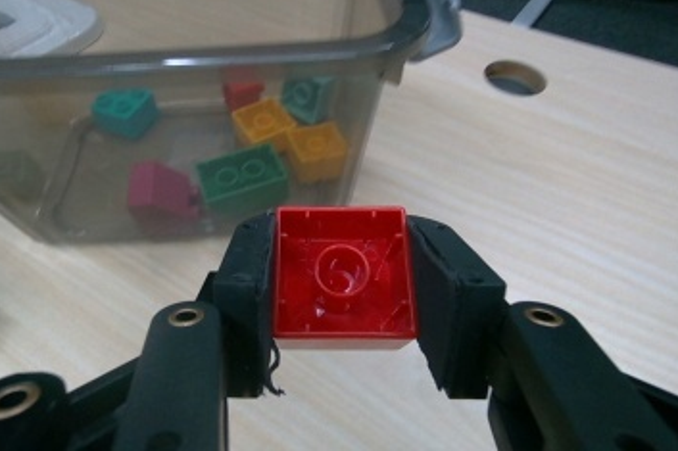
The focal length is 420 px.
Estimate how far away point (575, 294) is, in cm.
22.9
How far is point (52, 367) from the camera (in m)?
0.21
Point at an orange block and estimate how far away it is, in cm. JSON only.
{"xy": [264, 121], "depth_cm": 17.1}
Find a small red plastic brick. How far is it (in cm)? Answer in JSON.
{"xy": [342, 308], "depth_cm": 9.3}
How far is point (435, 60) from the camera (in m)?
0.36
